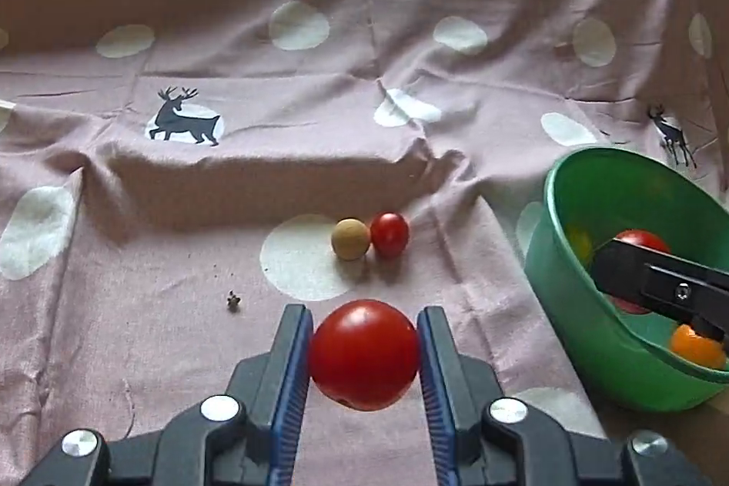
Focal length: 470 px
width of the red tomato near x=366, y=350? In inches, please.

around 1.0 inches

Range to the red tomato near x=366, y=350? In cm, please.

around 10.3 centimeters

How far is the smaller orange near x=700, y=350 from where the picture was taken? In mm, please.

around 245 millimeters

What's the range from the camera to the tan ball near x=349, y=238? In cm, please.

around 29.5 centimeters

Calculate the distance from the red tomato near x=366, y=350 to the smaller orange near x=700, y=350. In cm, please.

around 26.8 centimeters

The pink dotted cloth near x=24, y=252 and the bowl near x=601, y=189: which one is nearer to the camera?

the pink dotted cloth

